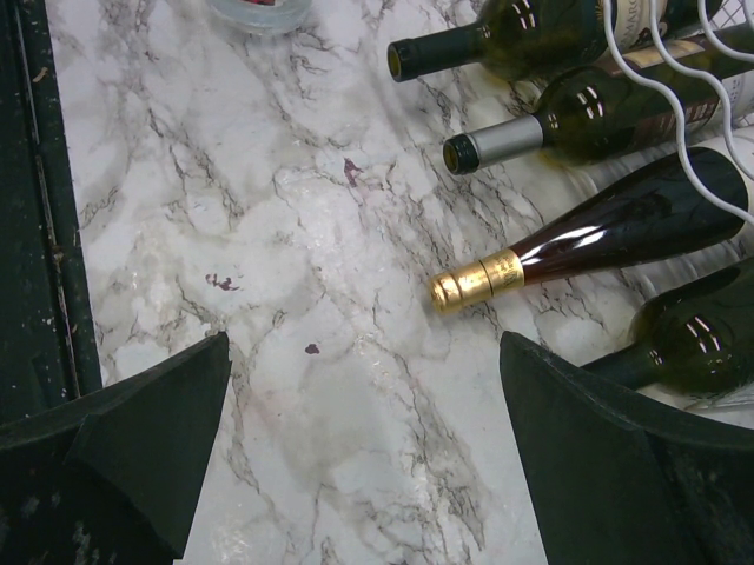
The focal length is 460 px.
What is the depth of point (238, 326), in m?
0.326
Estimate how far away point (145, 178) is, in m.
0.356
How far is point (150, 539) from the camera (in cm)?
9.8
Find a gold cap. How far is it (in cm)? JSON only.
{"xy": [456, 288], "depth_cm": 31.4}
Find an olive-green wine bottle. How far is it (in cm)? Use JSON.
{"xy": [692, 334], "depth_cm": 28.5}
